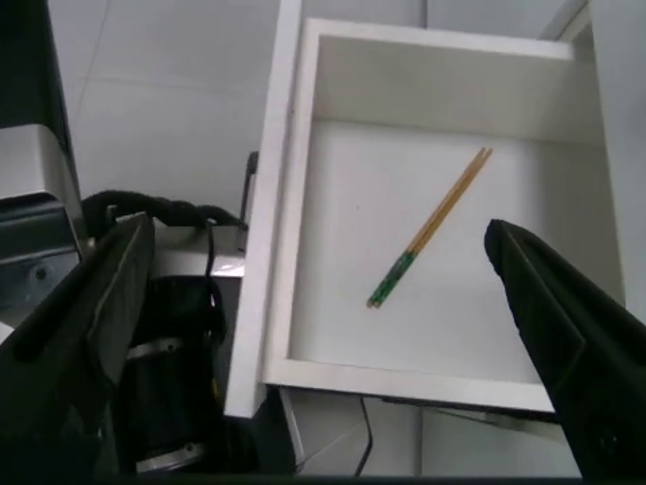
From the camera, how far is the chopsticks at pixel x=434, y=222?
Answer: 479 mm
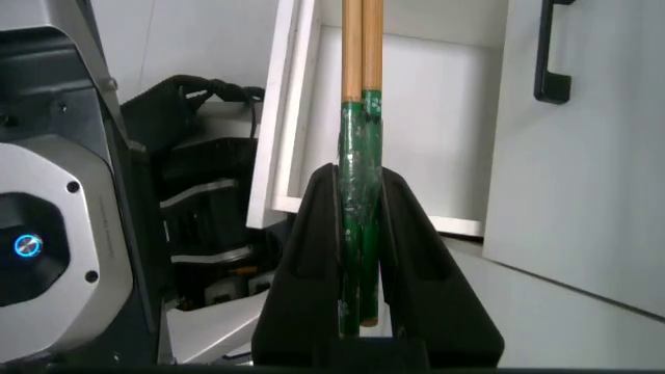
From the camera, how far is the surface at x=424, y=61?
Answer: 547 mm
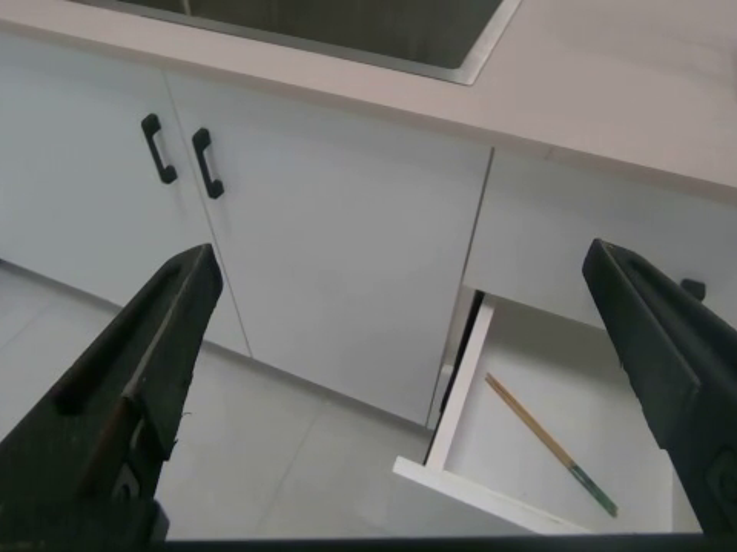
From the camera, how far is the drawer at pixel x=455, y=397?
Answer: 559 mm
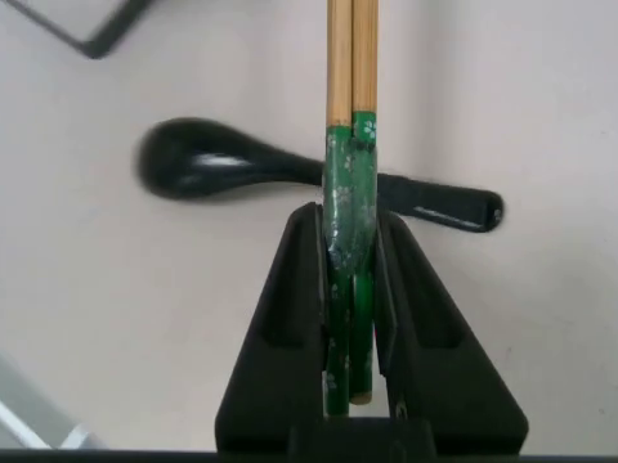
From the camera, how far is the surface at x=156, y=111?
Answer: 235 mm
